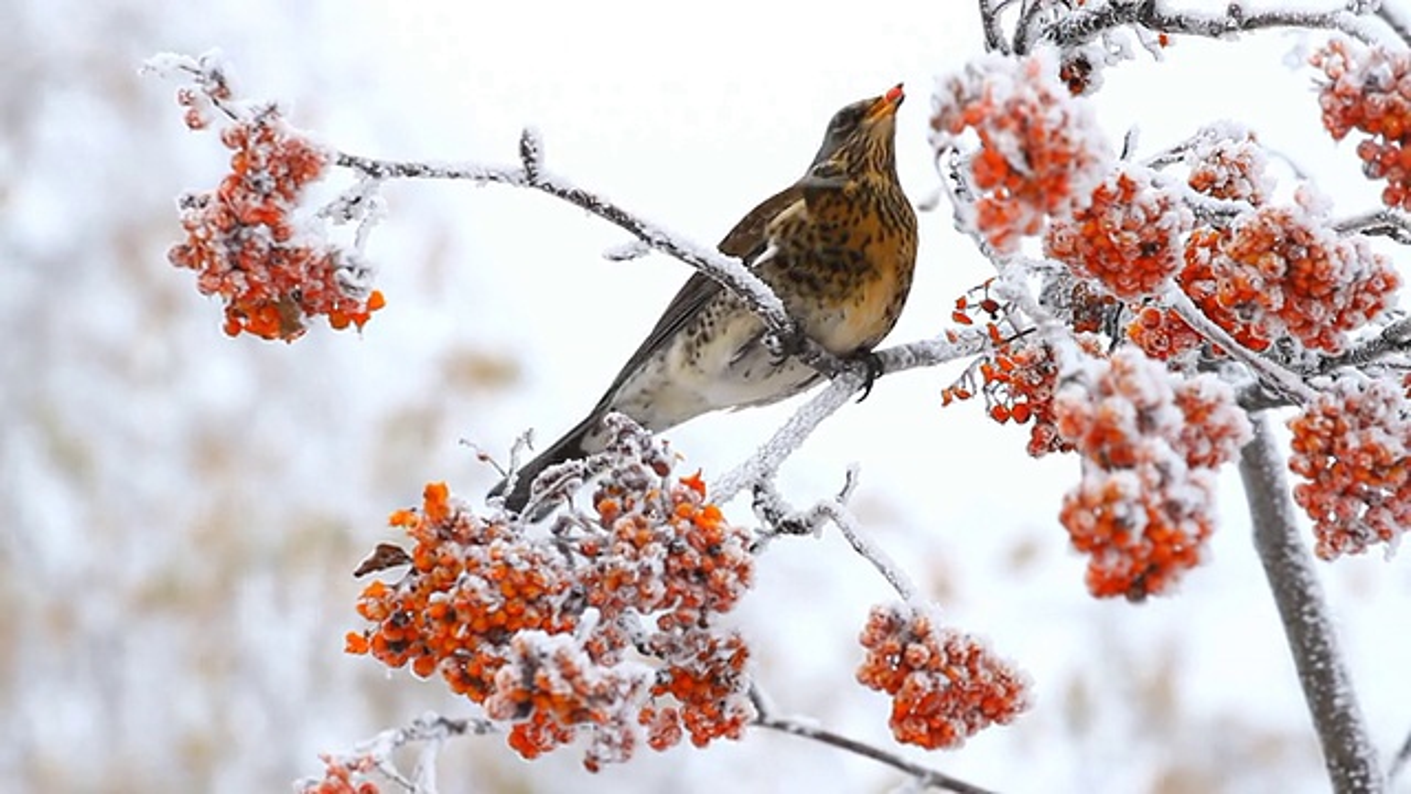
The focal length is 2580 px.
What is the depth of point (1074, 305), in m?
0.718
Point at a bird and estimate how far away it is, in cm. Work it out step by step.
Pixel: (803, 265)
Edges: (516, 512), (905, 98)
Apparent span = sqrt((905 - 516)^2 + (512 - 98)^2) = 568 px
Real span: about 23.0 cm
Depth = focal length * real span / apparent span = 2580 * 23.0 / 568 = 104.5 cm
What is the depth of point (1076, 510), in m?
0.597
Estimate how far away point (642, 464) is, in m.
0.681
